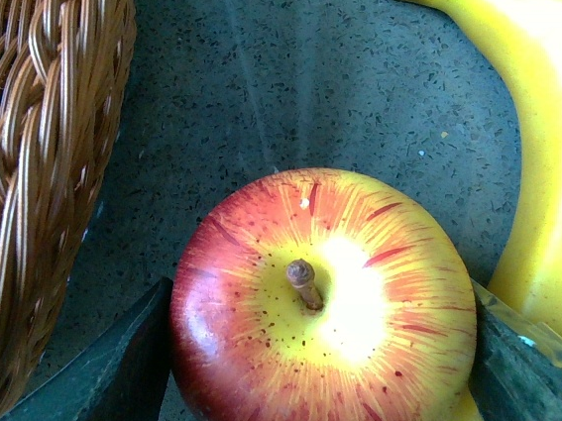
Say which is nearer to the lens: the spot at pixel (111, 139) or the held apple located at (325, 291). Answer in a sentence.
The held apple located at (325, 291) sits closer.
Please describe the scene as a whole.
A red and yellow fruit with a short stem is seen close up from above, over a dark, speckled surface. A woven wicker object stands along the left side, and a curved yellow object lies along the right side. Dark gripper parts are visible at the lower edges of the image.
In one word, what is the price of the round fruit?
Unknown
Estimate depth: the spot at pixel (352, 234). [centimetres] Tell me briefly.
8.2 centimetres, roughly.
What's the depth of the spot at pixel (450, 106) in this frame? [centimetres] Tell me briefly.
15.4 centimetres or so.
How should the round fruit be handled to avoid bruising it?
Gently, with light, even pressure.
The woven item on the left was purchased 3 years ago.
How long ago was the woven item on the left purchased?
3 years ago.
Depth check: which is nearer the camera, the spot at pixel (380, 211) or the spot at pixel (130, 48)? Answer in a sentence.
The spot at pixel (380, 211) is in front.
